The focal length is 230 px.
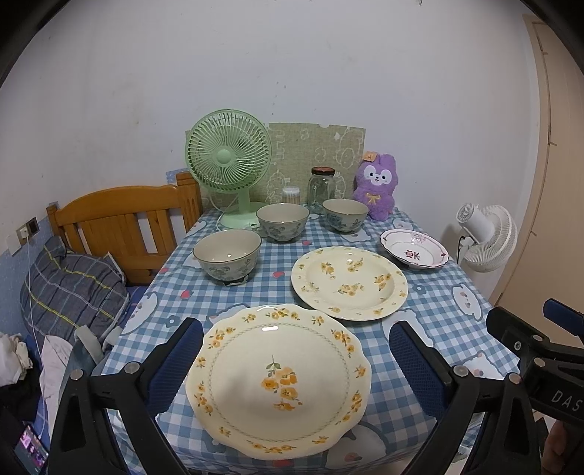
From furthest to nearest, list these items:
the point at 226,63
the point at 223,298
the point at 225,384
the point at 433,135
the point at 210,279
1. the point at 433,135
2. the point at 226,63
3. the point at 210,279
4. the point at 223,298
5. the point at 225,384

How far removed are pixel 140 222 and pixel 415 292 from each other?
95.1 cm

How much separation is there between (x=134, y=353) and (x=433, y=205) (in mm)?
1037

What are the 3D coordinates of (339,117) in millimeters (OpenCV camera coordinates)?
(149, -390, 656)

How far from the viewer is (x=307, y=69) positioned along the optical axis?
22.62 inches

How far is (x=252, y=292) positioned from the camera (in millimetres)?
394

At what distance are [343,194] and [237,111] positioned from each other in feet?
1.53

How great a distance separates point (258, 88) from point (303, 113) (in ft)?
0.54

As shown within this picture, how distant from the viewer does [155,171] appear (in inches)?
27.45

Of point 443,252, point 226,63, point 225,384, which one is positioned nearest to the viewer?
point 225,384

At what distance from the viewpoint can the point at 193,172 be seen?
53.1 centimetres

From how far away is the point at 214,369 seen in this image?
23.7cm

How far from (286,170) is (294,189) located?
0.09m

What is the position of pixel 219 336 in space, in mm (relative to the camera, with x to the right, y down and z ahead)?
(-97, 130, 272)

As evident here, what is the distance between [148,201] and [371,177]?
0.78 meters

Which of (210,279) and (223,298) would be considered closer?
(223,298)

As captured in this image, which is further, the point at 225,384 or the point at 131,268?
the point at 131,268

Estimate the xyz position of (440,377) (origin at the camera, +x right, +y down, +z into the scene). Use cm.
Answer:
(5.4, 4.9, 5.8)

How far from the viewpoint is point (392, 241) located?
53.5 centimetres

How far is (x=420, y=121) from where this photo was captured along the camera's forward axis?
64.8 centimetres

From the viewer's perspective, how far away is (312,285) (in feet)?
1.26

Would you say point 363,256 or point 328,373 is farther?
point 363,256

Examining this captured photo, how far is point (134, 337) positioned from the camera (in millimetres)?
277
